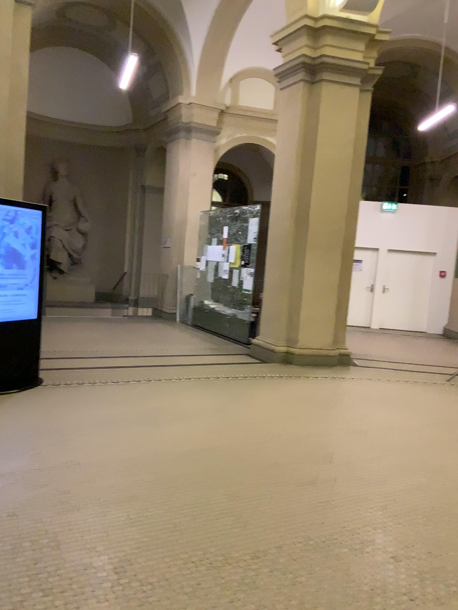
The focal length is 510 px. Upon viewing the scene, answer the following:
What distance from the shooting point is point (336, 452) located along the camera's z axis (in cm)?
381

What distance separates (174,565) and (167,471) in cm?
96

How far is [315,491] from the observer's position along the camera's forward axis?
3148mm

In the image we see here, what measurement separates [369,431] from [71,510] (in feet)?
8.65

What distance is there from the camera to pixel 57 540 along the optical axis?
2.42 meters

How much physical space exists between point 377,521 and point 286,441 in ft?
3.99

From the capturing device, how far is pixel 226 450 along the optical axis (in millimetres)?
3693

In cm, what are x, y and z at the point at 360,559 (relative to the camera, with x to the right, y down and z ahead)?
(64, 127, 245)

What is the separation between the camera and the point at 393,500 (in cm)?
311

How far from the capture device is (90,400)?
460 centimetres

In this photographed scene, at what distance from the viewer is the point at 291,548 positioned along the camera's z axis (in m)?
2.51

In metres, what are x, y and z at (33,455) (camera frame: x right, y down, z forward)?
(-1.29, 1.04, 3.36)

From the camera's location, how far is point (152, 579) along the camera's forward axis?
7.24 feet

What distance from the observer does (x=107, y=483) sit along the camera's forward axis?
303cm

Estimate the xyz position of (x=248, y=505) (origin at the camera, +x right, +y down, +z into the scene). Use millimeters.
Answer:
(115, 1189, 2904)
